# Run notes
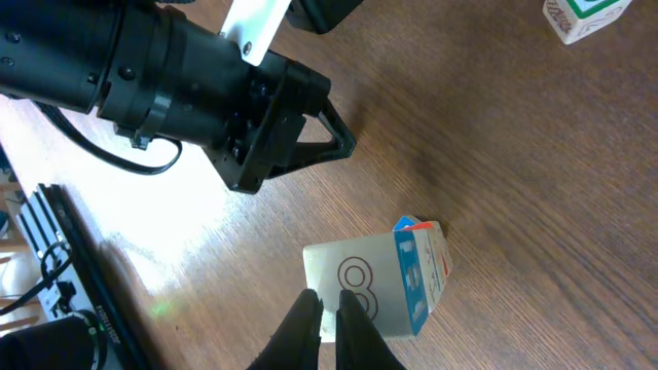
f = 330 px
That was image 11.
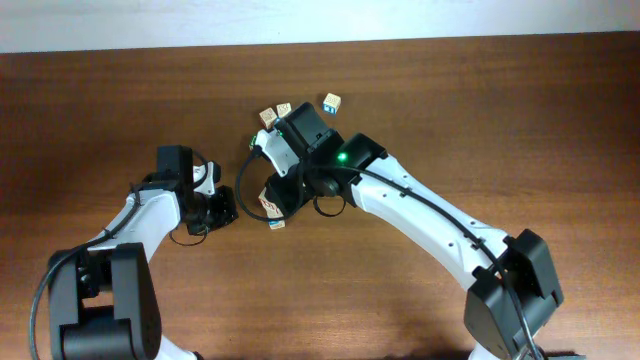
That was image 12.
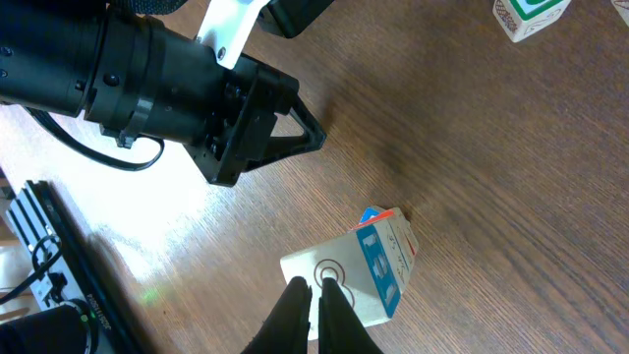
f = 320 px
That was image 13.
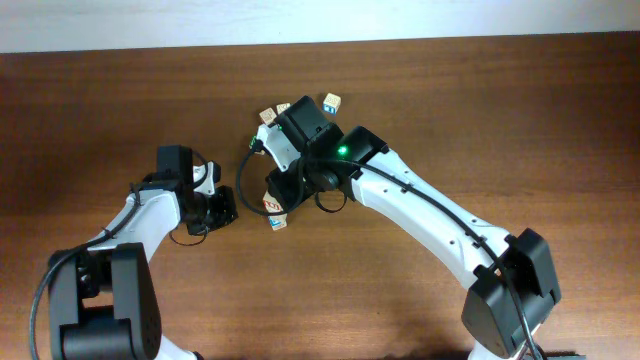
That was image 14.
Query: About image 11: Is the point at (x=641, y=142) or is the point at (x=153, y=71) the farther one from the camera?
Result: The point at (x=641, y=142).
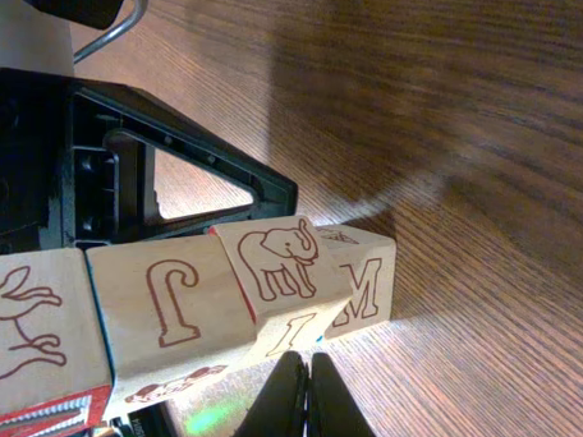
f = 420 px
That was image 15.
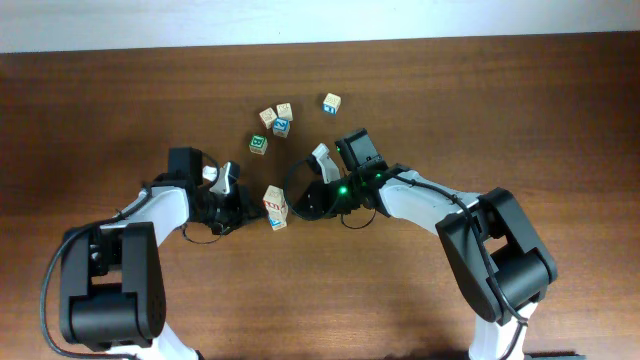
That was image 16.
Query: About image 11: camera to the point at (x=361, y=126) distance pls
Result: About 26.0 cm from the camera.
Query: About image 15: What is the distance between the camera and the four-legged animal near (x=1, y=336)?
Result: It's roughly 7.3 cm from the lens.
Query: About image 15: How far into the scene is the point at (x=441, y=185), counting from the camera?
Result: Approximately 12.1 cm.
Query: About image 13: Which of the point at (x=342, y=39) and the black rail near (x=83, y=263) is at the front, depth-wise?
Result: Looks like the point at (x=342, y=39).
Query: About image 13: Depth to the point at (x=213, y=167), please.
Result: Approximately 16.5 cm.
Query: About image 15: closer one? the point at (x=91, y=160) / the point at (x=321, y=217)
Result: The point at (x=91, y=160) is closer.
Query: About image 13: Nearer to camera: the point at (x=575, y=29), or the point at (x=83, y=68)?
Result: The point at (x=83, y=68) is closer.
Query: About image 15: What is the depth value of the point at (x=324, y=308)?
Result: Around 10.9 cm.
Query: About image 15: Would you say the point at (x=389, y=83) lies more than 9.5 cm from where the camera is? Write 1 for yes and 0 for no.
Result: 1
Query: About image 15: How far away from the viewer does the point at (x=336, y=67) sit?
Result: Roughly 15.3 cm.
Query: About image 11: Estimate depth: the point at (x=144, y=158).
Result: Somewhere near 35.3 cm.
